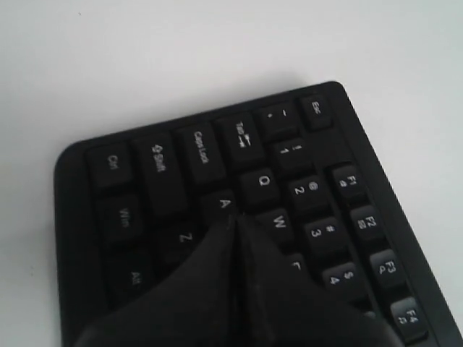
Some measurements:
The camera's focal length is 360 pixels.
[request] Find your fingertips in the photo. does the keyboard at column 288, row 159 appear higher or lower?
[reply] higher
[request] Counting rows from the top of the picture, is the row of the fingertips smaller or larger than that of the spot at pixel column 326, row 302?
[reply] smaller
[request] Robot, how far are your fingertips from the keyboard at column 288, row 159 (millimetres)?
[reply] 55
